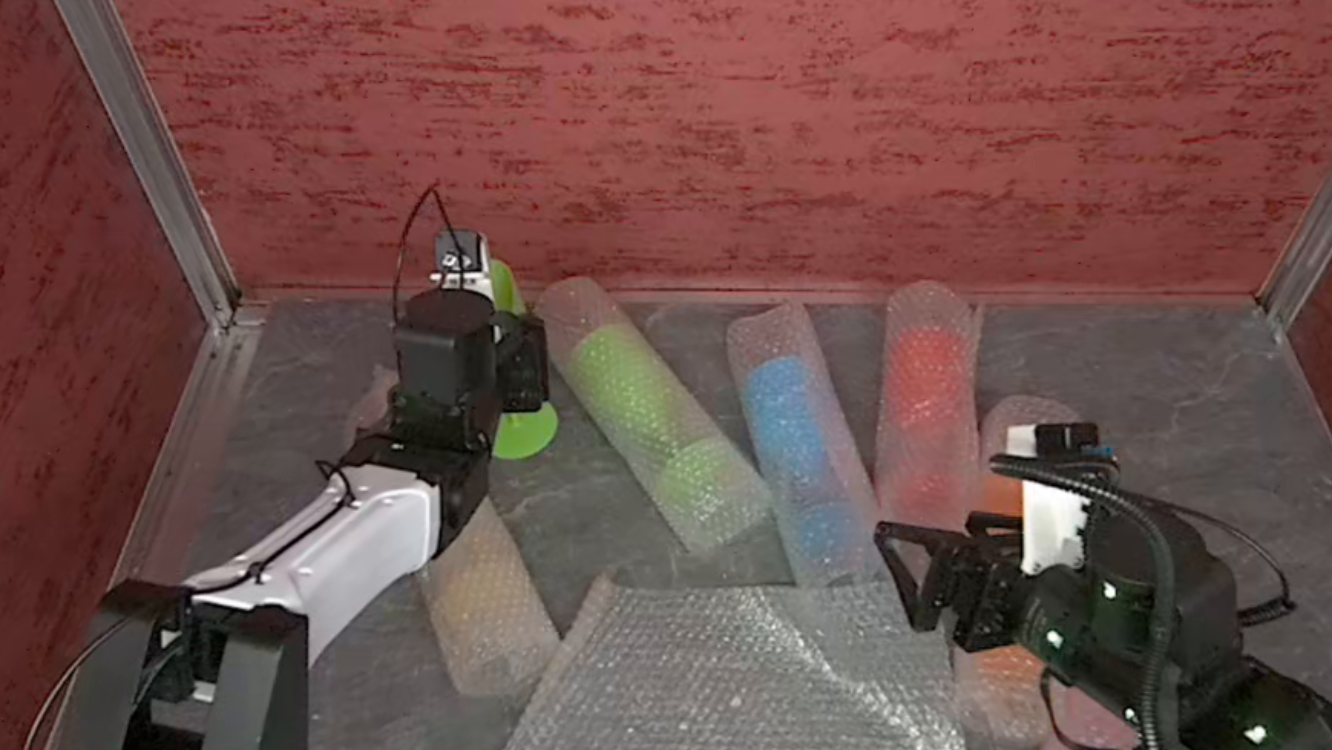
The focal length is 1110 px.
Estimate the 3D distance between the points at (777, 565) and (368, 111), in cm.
58.3
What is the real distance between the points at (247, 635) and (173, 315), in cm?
81.9
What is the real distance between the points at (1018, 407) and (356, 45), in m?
0.69
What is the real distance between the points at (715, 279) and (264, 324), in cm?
50.4
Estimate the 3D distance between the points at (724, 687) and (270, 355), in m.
0.62
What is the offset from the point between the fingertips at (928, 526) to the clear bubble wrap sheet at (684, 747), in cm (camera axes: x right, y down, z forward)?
-17.1, 19.5, 13.7
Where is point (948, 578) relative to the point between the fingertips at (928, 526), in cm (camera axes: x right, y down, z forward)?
-0.8, 2.1, -9.6
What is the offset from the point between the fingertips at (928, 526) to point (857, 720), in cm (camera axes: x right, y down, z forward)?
-2.7, 17.9, 15.8
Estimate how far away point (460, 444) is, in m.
0.73
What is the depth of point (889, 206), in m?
1.16
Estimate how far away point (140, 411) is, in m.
1.10
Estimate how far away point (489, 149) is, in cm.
110.6
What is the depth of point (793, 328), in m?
1.09
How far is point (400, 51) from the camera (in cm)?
102.2
